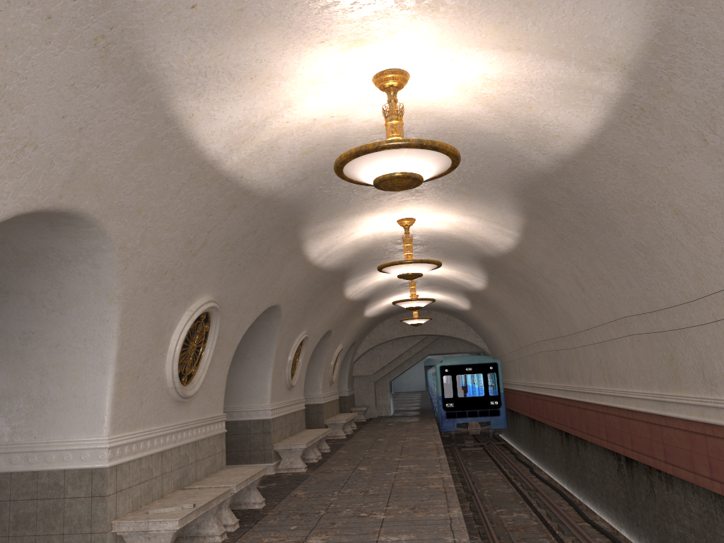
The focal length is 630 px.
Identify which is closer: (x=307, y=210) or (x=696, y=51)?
(x=696, y=51)

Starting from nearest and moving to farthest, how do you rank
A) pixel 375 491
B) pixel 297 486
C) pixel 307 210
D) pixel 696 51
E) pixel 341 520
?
pixel 696 51, pixel 341 520, pixel 307 210, pixel 375 491, pixel 297 486

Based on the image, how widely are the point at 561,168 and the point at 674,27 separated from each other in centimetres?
267

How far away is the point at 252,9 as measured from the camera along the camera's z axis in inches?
151

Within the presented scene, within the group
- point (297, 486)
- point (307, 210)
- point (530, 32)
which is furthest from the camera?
point (297, 486)

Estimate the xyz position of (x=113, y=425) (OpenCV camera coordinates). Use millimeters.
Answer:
(-2231, 1387, 5628)

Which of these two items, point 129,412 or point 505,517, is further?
point 505,517

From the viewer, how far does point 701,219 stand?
16.7ft

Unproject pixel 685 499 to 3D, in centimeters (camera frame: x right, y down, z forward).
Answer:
(371, 261, 719)

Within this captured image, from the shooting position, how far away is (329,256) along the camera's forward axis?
1048cm

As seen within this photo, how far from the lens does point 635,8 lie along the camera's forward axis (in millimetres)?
3646

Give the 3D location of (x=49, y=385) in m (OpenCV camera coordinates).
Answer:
(-2.81, 1.02, 5.62)

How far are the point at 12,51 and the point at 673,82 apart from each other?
387cm

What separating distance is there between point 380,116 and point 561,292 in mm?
5459

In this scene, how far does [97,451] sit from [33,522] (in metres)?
0.82

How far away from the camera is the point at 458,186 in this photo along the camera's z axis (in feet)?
26.2

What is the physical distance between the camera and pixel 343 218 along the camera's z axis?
29.2ft

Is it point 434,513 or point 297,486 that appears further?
point 297,486

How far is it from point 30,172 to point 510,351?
1629cm

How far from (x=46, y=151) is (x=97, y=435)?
2.86 meters

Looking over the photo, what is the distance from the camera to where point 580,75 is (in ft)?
14.9

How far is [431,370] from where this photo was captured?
31.3m

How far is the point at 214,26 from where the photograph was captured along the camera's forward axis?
12.6 feet
